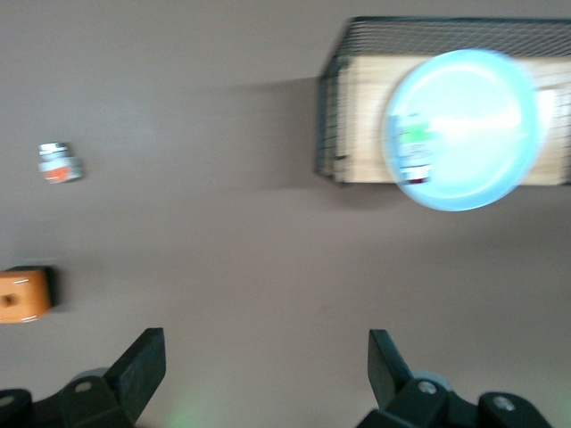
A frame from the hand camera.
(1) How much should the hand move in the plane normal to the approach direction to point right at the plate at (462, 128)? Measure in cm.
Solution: Move the gripper 22 cm right and 15 cm up.
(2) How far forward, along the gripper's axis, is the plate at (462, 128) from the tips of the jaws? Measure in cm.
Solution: Roughly 27 cm.
